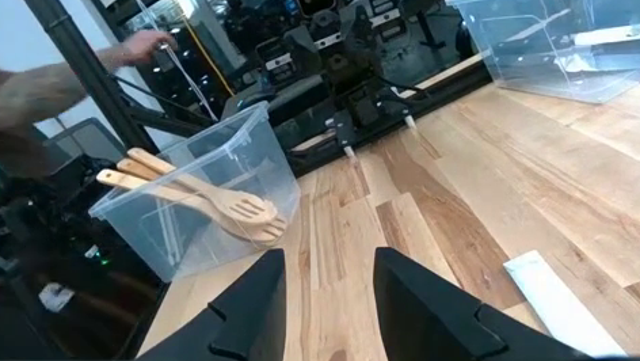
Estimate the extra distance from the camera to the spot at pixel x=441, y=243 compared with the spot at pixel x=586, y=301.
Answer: Depth difference is 123 millimeters.
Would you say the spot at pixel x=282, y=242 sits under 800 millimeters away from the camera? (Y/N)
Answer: Y
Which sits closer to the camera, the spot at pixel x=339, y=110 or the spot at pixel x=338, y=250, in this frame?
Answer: The spot at pixel x=338, y=250 is closer to the camera.
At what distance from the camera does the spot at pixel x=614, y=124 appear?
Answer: About 446 millimeters from the camera.
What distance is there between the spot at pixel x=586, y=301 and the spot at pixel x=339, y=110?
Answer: About 516 millimeters, straight-line.
